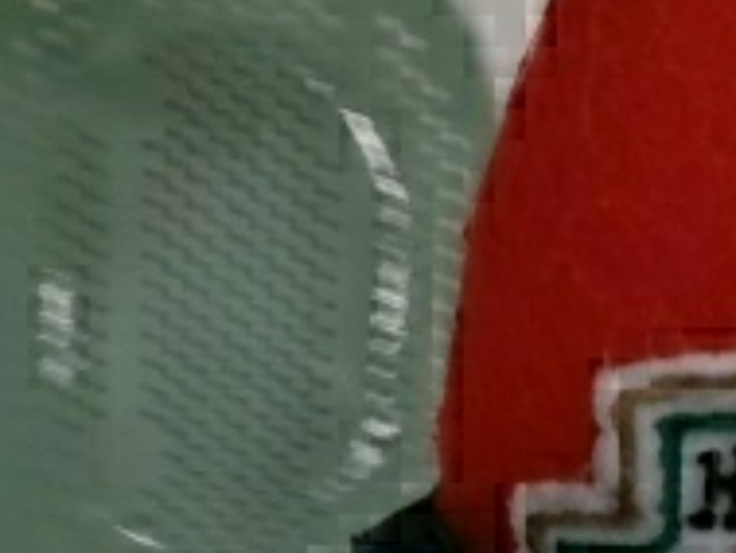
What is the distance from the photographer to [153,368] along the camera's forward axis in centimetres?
33.9

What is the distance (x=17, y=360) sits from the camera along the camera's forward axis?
339 millimetres

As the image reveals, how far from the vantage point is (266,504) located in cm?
33.7

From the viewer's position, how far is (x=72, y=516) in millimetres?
337

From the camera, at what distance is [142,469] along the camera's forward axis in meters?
0.337

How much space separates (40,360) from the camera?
0.339 m

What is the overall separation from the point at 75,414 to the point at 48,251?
46mm

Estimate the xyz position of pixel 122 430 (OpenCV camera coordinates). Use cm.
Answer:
(-6.8, 4.3, 33.8)

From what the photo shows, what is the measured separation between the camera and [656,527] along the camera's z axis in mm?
113

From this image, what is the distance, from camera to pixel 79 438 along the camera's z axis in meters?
0.338

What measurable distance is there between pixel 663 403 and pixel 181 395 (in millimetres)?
240

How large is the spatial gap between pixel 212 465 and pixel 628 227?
23.8 cm

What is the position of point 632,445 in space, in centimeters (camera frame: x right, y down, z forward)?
(2.6, 1.6, 11.5)

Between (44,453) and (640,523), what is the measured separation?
0.254 m

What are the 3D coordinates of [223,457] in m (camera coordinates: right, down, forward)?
(-0.040, 0.051, 0.338)

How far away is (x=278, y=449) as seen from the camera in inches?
13.32
